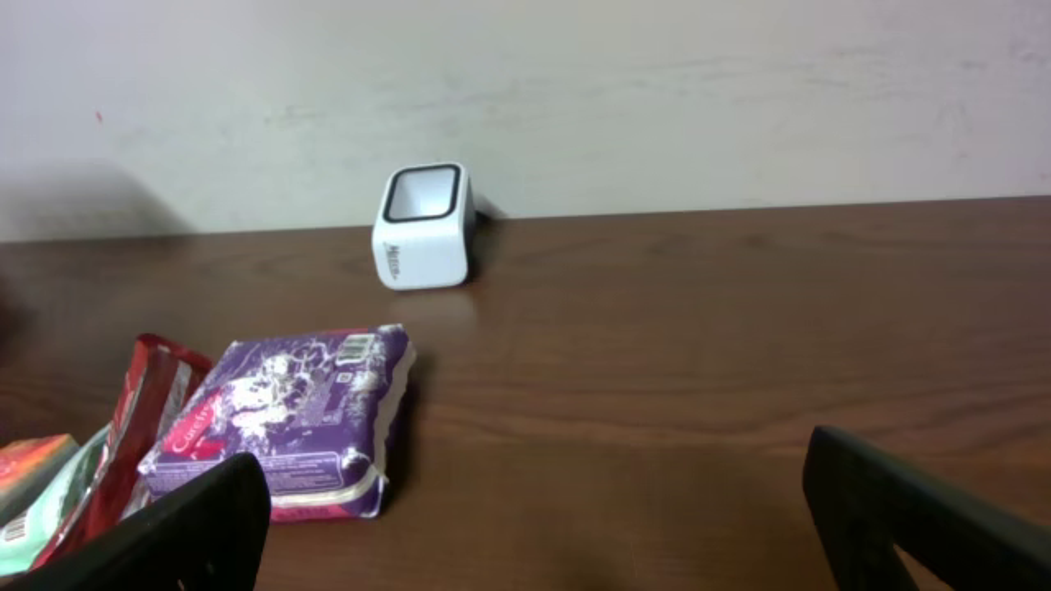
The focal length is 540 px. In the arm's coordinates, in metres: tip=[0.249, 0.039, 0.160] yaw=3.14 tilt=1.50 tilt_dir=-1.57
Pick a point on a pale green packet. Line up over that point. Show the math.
Pale green packet: pixel (27, 534)
Where the gripper would land: below the picture
Offset right in the picture ≈ -0.278 m
Offset up in the picture ≈ 0.117 m
Picture right, in the arm's axes = (cos(yaw), sin(yaw)) = (cos(3.14), sin(3.14)) = (-1.000, 0.002)
Picture up, in the arm's axes = (-sin(yaw), cos(yaw)) = (-0.002, -1.000)
Move = offset right × picture right + offset up × picture up = -0.278 × (-1.000, 0.002) + 0.117 × (-0.002, -1.000) = (0.278, -0.118) m
New position = tip + move = (0.249, 0.039) + (0.278, -0.118) = (0.527, -0.079) m
Length of the move = √(0.278² + (-0.118)²) = 0.302 m
Lined up before moving (within 0.02 m)? 0.302 ≥ 0.02, so no
